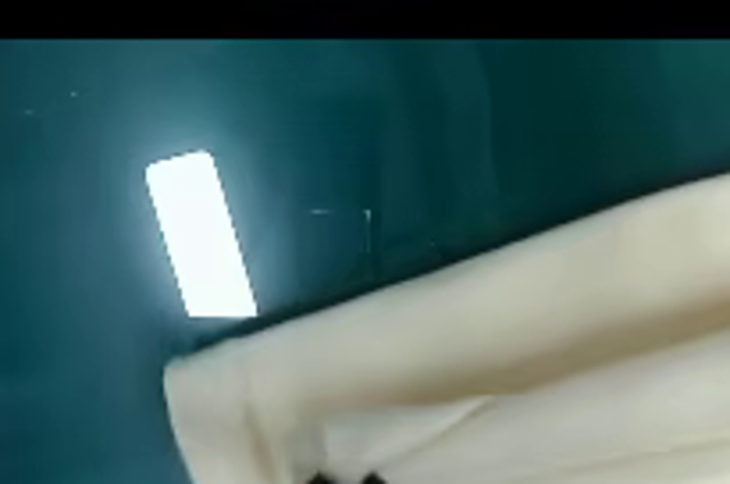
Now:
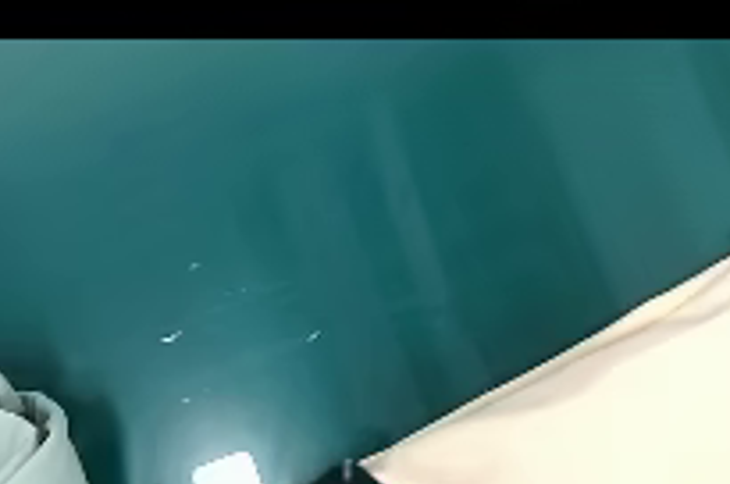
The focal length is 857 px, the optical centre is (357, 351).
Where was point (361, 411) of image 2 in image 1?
[433, 172]
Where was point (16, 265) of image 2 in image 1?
out of view
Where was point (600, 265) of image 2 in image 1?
out of view
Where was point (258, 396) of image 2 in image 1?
[207, 110]
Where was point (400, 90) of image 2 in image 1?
out of view
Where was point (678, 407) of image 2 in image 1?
out of view
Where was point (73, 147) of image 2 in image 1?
out of view
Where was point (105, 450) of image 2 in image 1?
out of view
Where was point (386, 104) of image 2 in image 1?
out of view
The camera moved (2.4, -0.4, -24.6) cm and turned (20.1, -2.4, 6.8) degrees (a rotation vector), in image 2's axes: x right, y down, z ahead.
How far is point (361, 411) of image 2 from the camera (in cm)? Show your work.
Same point in image 1: (433, 172)
Lens distortion: small
Corrected for the turn = (433, 172) rotated by (-20.1, 2.4, -6.8) degrees = (465, 465)
Disparity in x = 465 − 361 = 104 px
Pixels from centre = 465 − 357 = 108 px
Depth = (focal length × move right − pixels from centre × move ahead) / disparity = (857 × 2.4 − 108 × (-24.6)) / 104 = (2056.8 − (-2656.8)) / 104 = 4713.6 / 104 = 45.3 cm
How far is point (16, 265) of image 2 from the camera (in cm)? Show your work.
Same point in image 1: out of view, so can't triangulate
Depth by eye ≈ 47.1 cm
